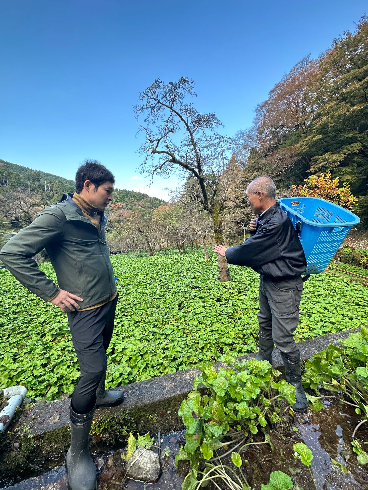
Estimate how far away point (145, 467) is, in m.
1.189
